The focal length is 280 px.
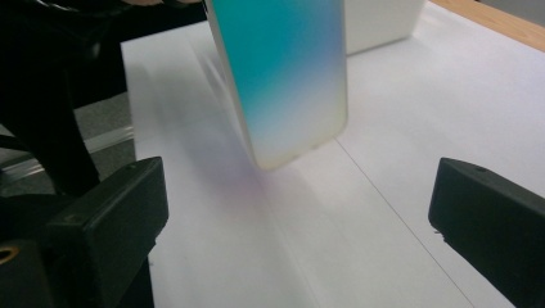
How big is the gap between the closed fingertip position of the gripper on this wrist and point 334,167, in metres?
0.165

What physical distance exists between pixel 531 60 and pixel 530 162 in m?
0.173

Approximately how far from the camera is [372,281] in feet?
0.659

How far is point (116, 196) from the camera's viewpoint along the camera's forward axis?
2.68 inches

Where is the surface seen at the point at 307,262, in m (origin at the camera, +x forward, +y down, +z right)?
(0.215, 0.084, 0.028)

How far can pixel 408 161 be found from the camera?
26.5 centimetres

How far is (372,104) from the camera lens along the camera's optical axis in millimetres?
320

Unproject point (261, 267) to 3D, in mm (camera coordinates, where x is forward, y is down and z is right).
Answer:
(216, 88, -8)

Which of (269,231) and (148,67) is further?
(148,67)

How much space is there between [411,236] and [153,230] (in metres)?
0.203

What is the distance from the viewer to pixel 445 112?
0.985ft

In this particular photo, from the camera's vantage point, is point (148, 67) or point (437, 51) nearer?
point (437, 51)

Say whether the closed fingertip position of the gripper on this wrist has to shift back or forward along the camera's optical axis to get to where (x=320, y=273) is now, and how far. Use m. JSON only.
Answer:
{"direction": "forward", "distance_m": 0.096}

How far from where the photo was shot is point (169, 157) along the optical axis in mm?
301

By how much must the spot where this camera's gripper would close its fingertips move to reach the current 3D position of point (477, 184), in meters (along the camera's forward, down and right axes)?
(-0.036, 0.002, 0.048)

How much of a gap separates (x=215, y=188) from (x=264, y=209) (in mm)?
54

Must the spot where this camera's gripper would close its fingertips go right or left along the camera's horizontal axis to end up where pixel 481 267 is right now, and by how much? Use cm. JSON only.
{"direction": "right", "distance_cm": 4.9}

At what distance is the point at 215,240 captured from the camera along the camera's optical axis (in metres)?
0.234

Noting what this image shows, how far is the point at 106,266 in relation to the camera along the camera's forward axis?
0.062m

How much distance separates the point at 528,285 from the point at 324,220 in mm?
173

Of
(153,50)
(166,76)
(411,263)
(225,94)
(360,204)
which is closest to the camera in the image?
(411,263)

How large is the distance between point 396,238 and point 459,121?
0.157 meters

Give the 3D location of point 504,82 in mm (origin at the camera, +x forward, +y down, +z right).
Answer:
(321, -82, 269)

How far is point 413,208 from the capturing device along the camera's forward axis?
9.18 inches

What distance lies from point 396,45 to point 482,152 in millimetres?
198

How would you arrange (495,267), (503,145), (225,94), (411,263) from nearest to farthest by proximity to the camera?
(495,267)
(411,263)
(503,145)
(225,94)

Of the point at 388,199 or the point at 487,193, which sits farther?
the point at 388,199
